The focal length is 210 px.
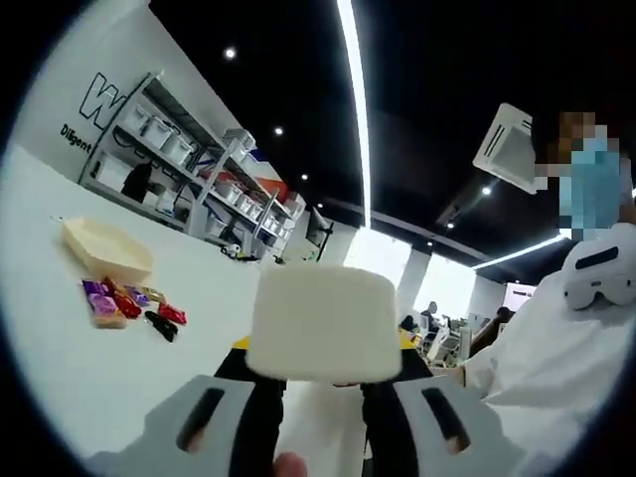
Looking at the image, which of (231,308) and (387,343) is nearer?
(387,343)

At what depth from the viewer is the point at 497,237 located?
3564 millimetres

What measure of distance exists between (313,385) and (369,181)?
3.494 meters

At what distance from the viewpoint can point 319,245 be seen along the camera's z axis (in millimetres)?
2344

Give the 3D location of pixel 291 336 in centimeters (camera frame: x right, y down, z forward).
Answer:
(-1.0, 3.3, 6.4)

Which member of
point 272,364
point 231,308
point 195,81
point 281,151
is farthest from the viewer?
point 281,151

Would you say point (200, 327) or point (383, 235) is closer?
point (200, 327)

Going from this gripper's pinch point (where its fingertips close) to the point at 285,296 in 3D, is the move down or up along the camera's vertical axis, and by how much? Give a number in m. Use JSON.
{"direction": "up", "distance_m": 0.029}

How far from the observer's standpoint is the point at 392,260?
5728 mm

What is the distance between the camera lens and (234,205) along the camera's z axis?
9.620 feet

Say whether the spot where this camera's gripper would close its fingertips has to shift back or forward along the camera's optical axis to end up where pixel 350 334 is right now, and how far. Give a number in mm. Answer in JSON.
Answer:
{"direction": "back", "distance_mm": 60}

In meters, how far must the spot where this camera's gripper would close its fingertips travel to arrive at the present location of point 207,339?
0.202

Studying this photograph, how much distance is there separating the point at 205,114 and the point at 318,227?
2.333 meters

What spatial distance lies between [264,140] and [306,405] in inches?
167.81

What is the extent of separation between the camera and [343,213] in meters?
6.036

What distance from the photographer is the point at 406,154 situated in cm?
287.2

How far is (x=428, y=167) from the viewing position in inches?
114.44

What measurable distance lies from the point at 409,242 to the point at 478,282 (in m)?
2.543

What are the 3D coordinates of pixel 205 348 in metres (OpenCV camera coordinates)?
(-0.145, 0.137, 0.204)

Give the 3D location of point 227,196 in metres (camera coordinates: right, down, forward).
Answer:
(-1.389, -0.606, 2.796)

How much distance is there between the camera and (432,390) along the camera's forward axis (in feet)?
0.154

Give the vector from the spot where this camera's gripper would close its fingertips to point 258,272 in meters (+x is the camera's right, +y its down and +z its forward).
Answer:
(-0.361, 0.149, 1.029)

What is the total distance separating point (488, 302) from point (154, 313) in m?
6.946

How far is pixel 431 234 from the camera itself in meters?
4.916

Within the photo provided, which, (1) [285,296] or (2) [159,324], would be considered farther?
(2) [159,324]

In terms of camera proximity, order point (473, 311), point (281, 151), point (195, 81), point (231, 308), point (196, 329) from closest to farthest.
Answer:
point (196, 329), point (231, 308), point (195, 81), point (281, 151), point (473, 311)

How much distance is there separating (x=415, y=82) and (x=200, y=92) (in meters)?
2.755
